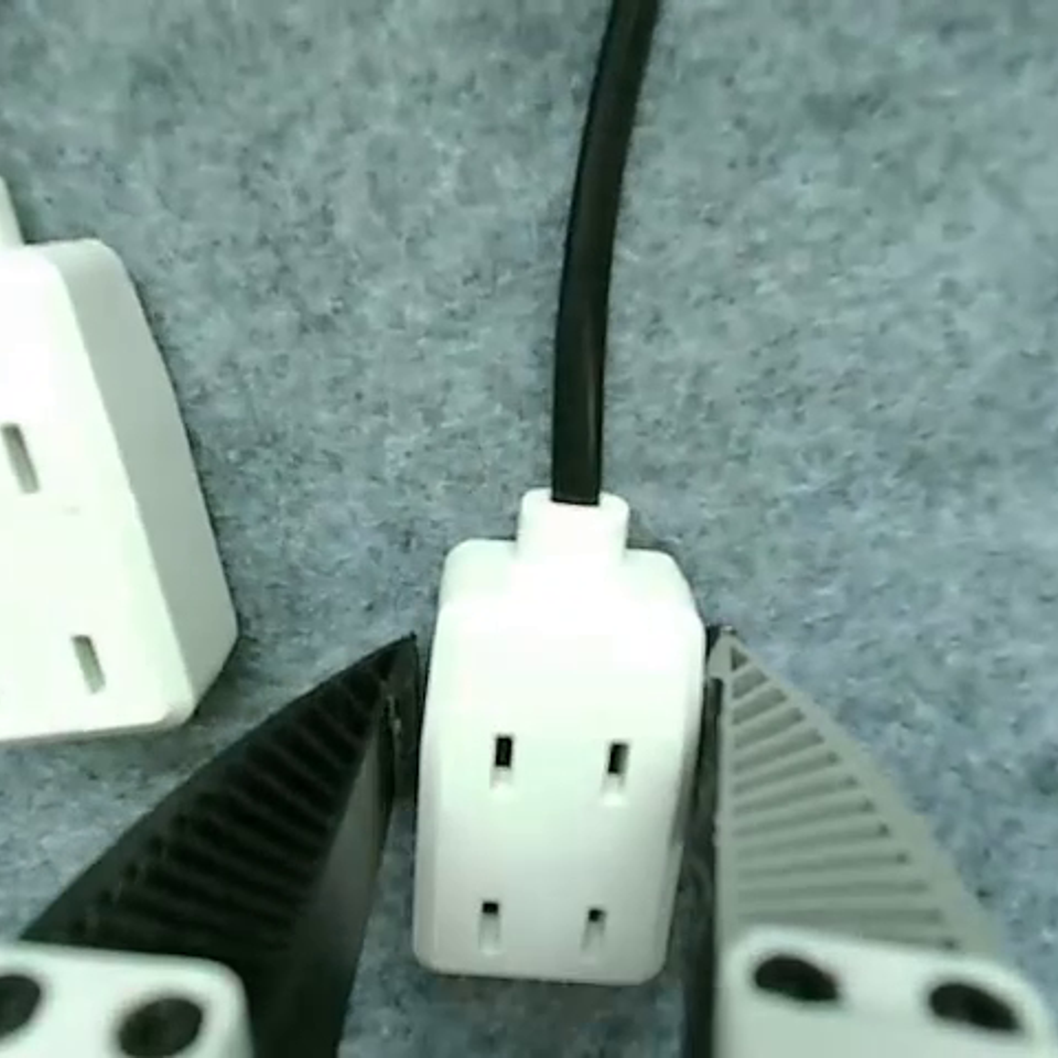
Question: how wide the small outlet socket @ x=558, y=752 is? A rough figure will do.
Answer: 1 in

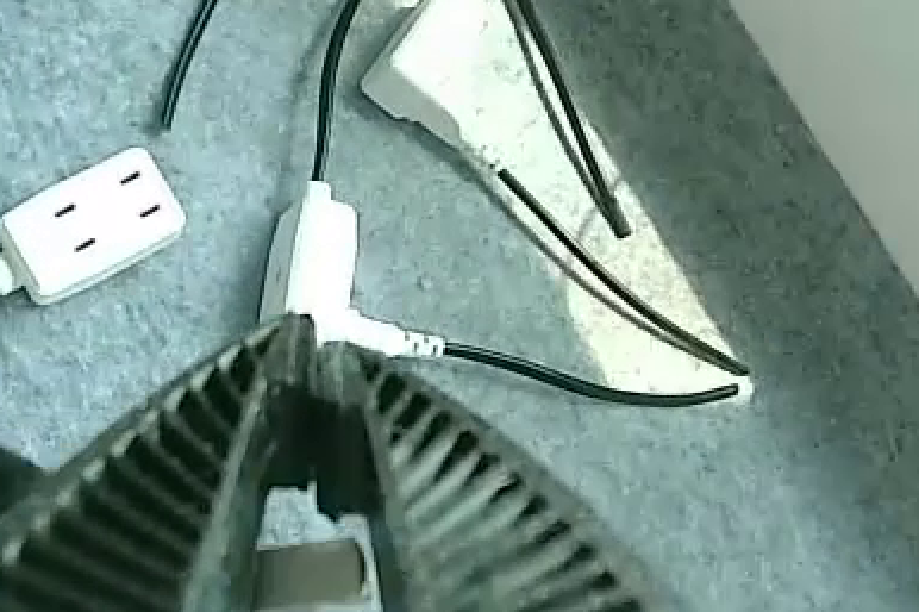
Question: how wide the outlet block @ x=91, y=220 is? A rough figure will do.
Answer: 1 in

